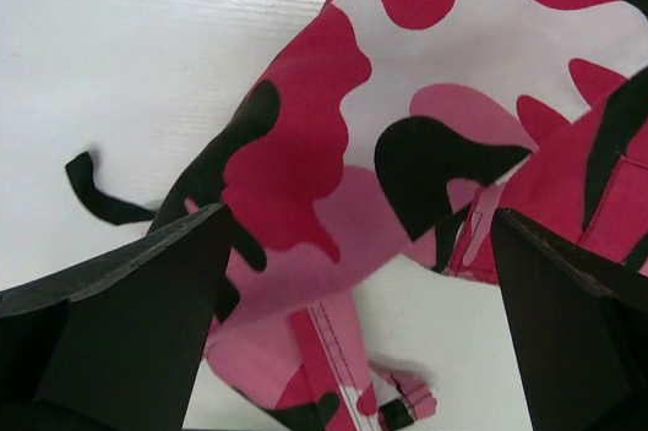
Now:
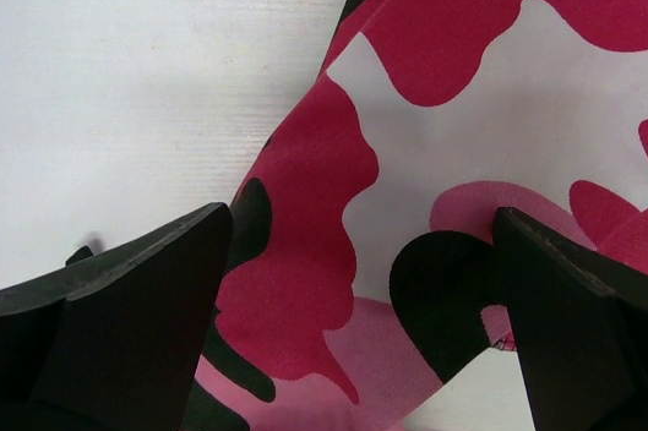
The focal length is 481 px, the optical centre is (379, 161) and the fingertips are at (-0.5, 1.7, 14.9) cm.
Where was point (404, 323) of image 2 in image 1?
[383, 186]
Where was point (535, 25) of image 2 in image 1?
out of view
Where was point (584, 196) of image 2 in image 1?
[528, 107]
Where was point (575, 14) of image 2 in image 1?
out of view
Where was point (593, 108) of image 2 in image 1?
[535, 45]
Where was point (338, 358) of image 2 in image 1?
[325, 223]
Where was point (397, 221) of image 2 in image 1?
[384, 107]
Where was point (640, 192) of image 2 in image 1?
[569, 108]
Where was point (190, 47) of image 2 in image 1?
out of view
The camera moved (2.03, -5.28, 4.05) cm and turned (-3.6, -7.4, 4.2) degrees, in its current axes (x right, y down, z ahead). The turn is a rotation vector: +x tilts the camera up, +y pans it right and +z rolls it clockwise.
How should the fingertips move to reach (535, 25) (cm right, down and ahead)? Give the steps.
Match in image 1: out of view, so can't triangulate
Depth ≈ 16.2 cm
Right of the camera = (x − centre x) × depth / focal length = (535 − 379) × 16.2 / 481 = 5.3 cm
Down from the camera = (y − centre y) × depth / focal length = (25 − 161) × 16.2 / 481 = -4.6 cm
Offset = (right, down, depth) − fingertips = (5.3, -4.6, 16.2) − (-0.5, 1.7, 14.9) = (5.8, -6.3, 1.3) cm
If I closed now, would that point be between the fingertips? no
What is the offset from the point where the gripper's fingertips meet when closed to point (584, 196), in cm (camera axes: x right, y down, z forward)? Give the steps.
Match in image 1: (528, 107)
Lens distortion: small
With the camera's turn undone = (528, 107) rotated by (3.6, 7.4, -4.2) degrees = (595, 59)
Disparity in y = 59 − 196 = -137 px
Pixels from centre = 59 − 161 = -102 px
Depth = (focal length × move down − pixels from centre × move ahead) / disparity = (481 × (-5.28) − (-102) × 4.05) / (-137) = (-2539.68 − (-413.1)) / (-137) = -2126.58 / (-137) = 15.5 cm
Right of the camera = (x − centre x) × depth / focal length = (584 − 379) × 15.5 / 481 = 6.6 cm
Down from the camera = (y − centre y) × depth / focal length = (196 − 161) × 15.5 / 481 = 1.1 cm
Offset = (right, down, depth) − fingertips = (6.6, 1.1, 15.5) − (-0.5, 1.7, 14.9) = (7.1, -0.6, 0.6) cm
If I closed now, would that point be between the fingertips? no
